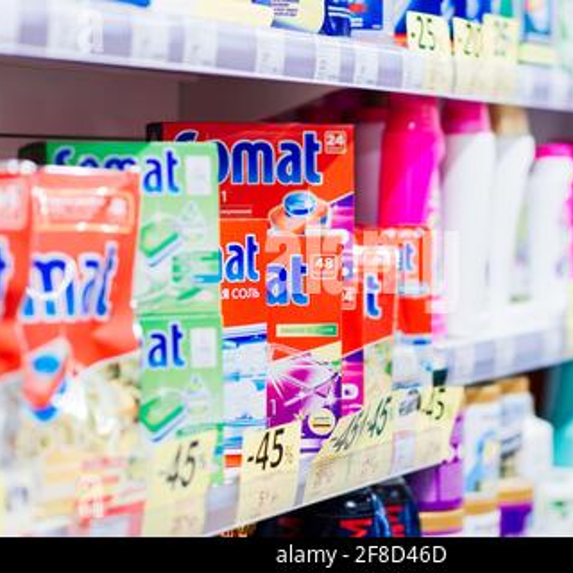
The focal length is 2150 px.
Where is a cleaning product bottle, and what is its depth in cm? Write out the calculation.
Position in the image: (466, 215)
Opposite edges: (466, 335), (468, 102)
Size in pixels = √((468 − 466)² + (335 − 102)²) = 233 px
Real size ≈ 24.6 cm
Distance = focal length × real size / size in pixels = 2150 × 24.6 / 233 = 227.0 cm
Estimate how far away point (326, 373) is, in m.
1.947
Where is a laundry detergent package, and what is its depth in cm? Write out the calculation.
Position in the image: (81, 332)
Opposite edges: (67, 514), (88, 171)
Size in pixels = √((88 − 67)² + (514 − 171)²) = 344 px
Real size ≈ 26.7 cm
Distance = focal length × real size / size in pixels = 2150 × 26.7 / 344 = 166.9 cm
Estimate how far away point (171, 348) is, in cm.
174.6
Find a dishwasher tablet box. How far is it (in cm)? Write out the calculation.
Position in the image: (244, 330)
Opposite edges: (239, 466), (244, 219)
Size in pixels = √((244 − 239)² + (466 − 219)²) = 247 px
Real size ≈ 21.5 cm
Distance = focal length × real size / size in pixels = 2150 × 21.5 / 247 = 187.1 cm
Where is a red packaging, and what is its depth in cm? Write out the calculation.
Position in the image: (369, 324)
Opposite edges: (357, 410), (375, 244)
Size in pixels = √((375 − 357)² + (410 − 244)²) = 167 px
Real size ≈ 15.8 cm
Distance = focal length × real size / size in pixels = 2150 × 15.8 / 167 = 203.4 cm
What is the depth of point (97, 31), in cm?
166.7
